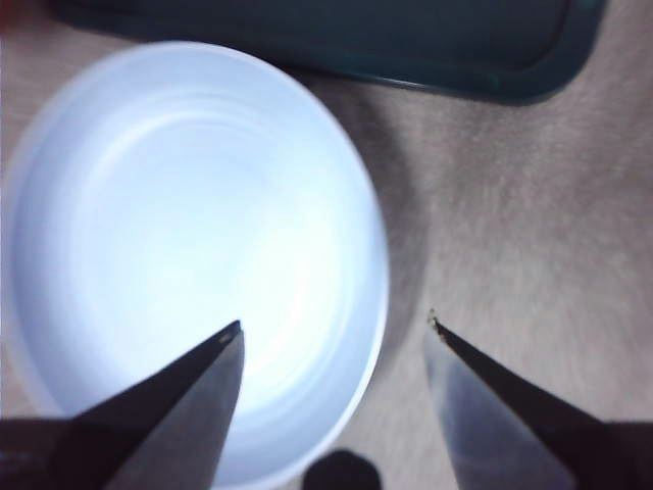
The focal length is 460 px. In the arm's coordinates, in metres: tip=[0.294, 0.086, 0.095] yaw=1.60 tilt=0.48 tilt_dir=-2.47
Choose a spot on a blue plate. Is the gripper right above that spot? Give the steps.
Blue plate: at (123, 153)
Spot straight below the gripper: (385, 317)
Gap right in the picture ≈ -0.132 m
Gap up in the picture ≈ 0.073 m
Picture right, in the arm's axes = (cos(yaw), sin(yaw)) = (cos(1.60), sin(1.60)) = (-0.029, 1.000)
Picture up, in the arm's axes = (-sin(yaw), cos(yaw)) = (-1.000, -0.029)
Move = gap right * picture right + gap up * picture up = -0.132 * (-0.029, 1.000) + 0.073 * (-1.000, -0.029) = (-0.069, -0.134) m
Target = tip + move = (0.294, 0.086) + (-0.069, -0.134) = (0.225, -0.048) m
Distance to move = sqrt((-0.069)^2 + (-0.134)^2) = 0.151 m
Lined up (within 0.02 m)? 0.151 >= 0.02, so no
